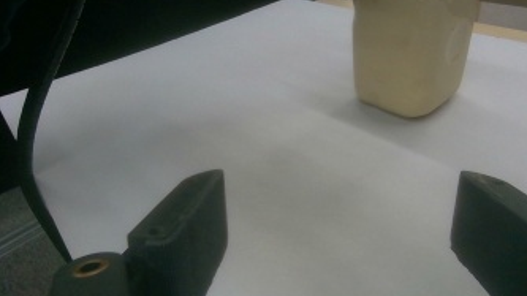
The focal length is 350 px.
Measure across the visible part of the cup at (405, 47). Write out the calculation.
True span: about 9.7 cm
Edges: (353, 47), (467, 47)
Span in pixels = 467 - 353 = 114 px
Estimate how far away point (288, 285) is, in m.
0.199
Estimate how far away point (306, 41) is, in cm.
48.1
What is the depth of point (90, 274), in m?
0.061
